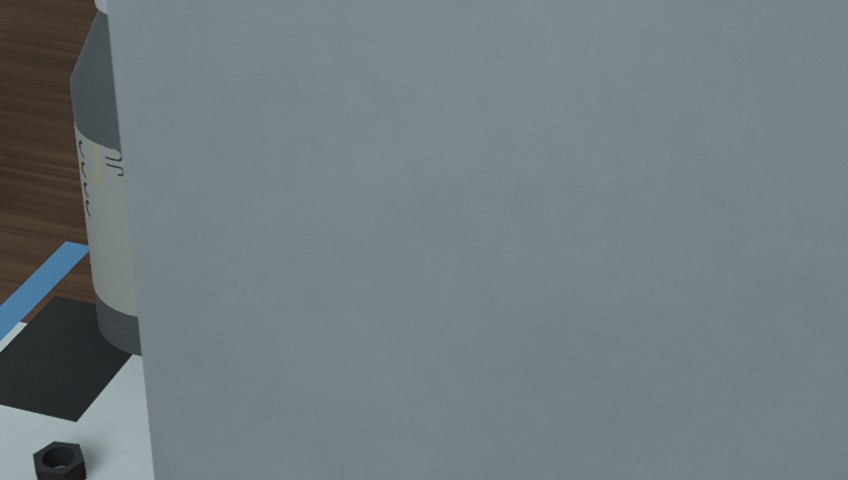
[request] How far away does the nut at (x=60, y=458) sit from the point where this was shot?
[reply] approximately 405 mm
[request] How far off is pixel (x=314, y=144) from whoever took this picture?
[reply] approximately 263 mm
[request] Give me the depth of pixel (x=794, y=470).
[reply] approximately 258 mm
